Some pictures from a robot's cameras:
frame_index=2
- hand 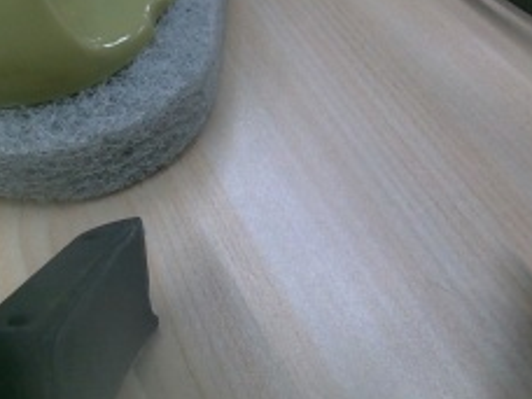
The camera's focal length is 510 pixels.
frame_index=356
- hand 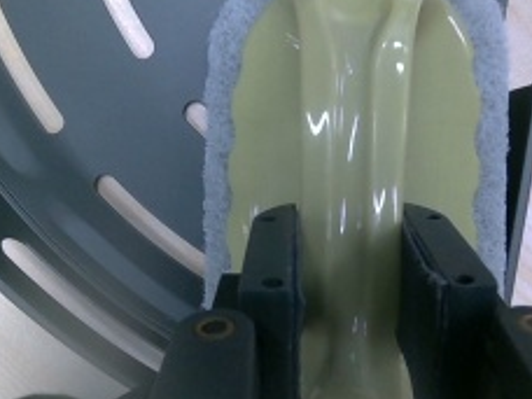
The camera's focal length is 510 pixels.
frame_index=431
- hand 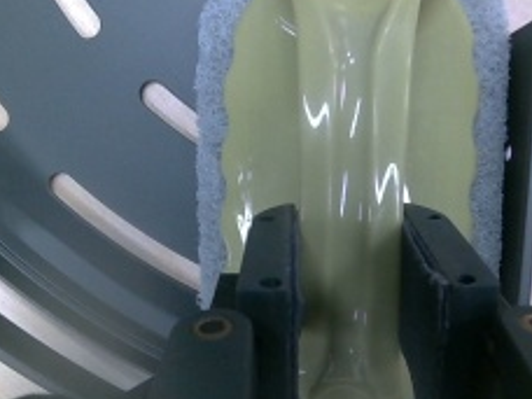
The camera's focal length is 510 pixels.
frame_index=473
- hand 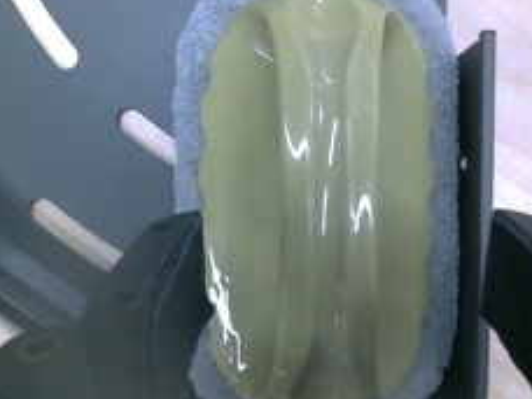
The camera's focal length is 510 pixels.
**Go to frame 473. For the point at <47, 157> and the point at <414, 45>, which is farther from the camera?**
The point at <47, 157>

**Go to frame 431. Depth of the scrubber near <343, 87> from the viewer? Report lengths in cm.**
Approx. 9.3 cm

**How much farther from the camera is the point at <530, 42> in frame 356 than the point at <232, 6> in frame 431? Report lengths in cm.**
5.0 cm

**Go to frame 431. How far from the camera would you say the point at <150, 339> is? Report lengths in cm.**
Approx. 16.4 cm

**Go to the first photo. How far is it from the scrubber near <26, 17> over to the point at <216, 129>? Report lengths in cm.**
Approx. 4.7 cm

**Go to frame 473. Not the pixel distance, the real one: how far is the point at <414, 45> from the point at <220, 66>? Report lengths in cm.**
Approx. 4.2 cm

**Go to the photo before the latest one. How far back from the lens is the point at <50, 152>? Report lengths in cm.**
Approx. 16.2 cm

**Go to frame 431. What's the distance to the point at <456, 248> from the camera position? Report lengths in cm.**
Approx. 8.3 cm

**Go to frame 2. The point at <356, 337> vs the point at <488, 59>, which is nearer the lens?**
The point at <356, 337>

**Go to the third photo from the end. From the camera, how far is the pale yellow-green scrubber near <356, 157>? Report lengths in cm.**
Approx. 9.3 cm

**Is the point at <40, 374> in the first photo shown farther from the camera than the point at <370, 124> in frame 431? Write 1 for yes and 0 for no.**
0

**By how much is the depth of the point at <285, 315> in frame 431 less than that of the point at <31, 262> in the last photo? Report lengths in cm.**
9.2 cm

